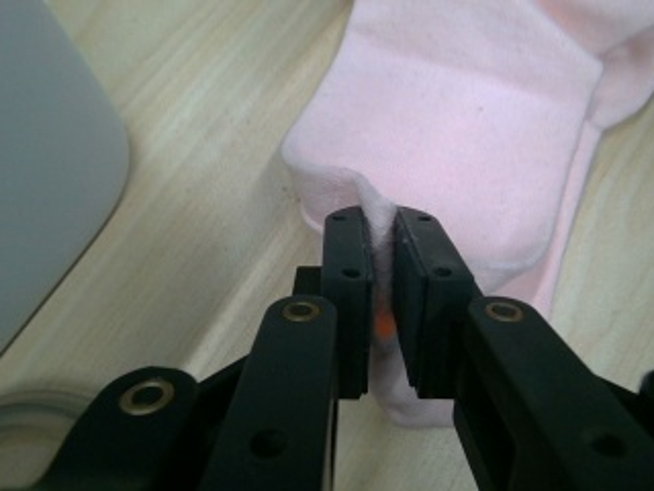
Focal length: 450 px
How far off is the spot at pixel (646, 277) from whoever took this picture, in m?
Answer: 0.131
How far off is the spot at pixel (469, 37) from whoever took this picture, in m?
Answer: 0.134
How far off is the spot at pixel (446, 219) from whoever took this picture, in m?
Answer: 0.123
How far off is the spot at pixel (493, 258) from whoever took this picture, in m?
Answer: 0.117
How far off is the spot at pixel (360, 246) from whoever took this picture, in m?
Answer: 0.087
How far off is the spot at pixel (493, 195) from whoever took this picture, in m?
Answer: 0.123
